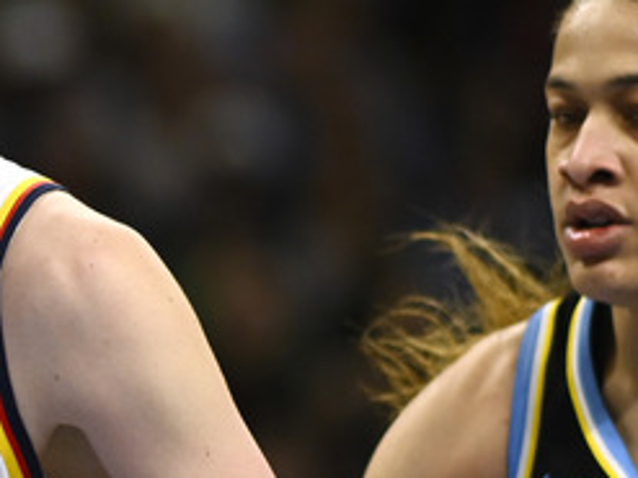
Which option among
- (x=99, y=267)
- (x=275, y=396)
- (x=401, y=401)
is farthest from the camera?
(x=275, y=396)

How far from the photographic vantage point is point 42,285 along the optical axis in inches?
265

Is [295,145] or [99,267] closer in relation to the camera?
[99,267]

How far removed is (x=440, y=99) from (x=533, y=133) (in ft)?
4.32

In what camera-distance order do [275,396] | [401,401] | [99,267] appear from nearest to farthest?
[99,267], [401,401], [275,396]

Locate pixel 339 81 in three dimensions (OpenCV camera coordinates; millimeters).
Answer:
(87, -665, 20602)

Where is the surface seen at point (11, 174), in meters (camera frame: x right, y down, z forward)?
(-0.45, -0.10, 7.17)

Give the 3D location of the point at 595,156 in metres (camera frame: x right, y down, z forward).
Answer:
(0.43, -0.13, 7.56)

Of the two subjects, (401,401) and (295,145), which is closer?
(401,401)

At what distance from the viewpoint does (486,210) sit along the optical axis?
62.1ft

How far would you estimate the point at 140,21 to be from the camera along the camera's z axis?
20508mm

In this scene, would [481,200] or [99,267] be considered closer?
[99,267]

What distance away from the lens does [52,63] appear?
20.1 metres

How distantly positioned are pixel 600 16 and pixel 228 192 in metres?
11.7

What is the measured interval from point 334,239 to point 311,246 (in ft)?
0.40

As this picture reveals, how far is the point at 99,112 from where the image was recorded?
20040 millimetres

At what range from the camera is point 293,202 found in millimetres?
20005

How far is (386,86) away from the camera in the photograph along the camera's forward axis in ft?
69.6

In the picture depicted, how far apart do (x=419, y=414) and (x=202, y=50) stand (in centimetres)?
1241

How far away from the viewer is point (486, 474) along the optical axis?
8107 mm

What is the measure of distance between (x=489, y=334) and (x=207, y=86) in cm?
1176

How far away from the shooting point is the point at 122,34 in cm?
2061

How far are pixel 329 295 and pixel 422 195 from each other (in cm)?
160
